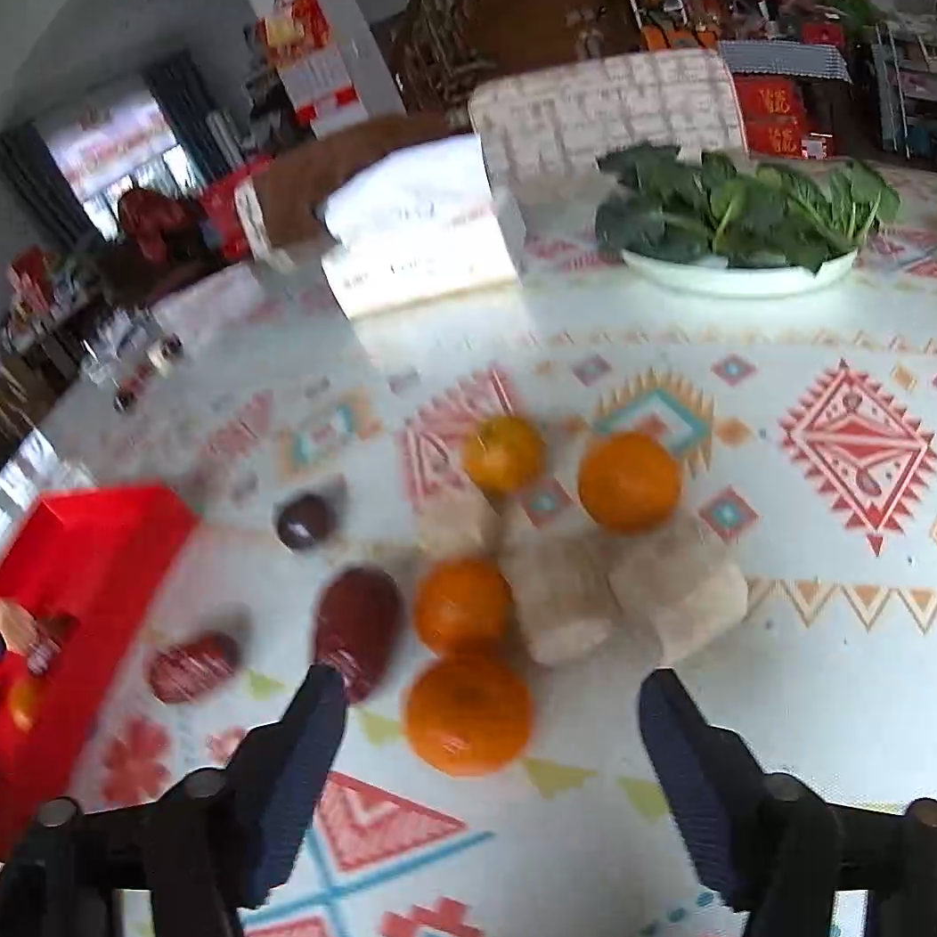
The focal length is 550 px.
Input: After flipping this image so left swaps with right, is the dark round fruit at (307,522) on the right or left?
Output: Right
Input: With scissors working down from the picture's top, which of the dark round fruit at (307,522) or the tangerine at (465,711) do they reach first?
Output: The dark round fruit
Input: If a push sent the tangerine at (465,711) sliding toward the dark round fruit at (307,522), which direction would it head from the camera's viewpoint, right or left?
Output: Left
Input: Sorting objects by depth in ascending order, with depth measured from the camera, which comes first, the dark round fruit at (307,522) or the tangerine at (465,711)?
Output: The tangerine
